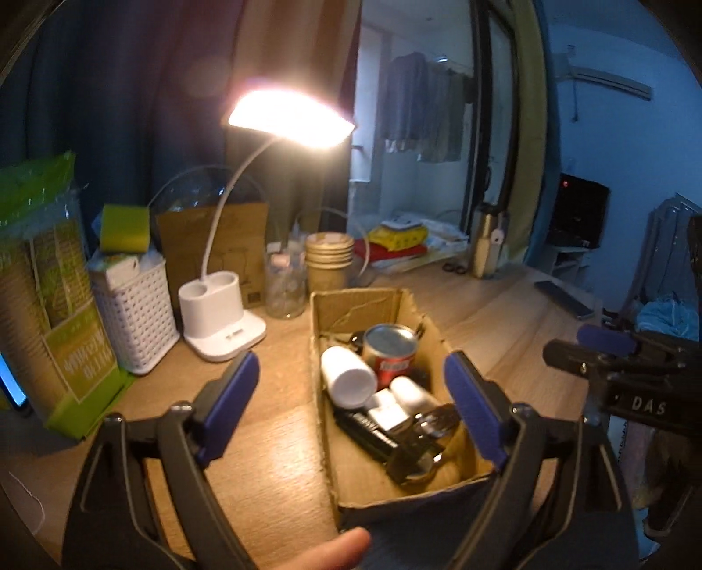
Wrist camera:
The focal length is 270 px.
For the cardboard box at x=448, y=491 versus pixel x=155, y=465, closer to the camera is the cardboard box at x=448, y=491.
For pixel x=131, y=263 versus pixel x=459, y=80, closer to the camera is pixel x=131, y=263.
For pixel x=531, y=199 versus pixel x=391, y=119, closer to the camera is pixel x=531, y=199.
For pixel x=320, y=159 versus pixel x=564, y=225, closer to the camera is pixel x=320, y=159.
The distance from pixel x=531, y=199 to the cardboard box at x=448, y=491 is 1294 millimetres.
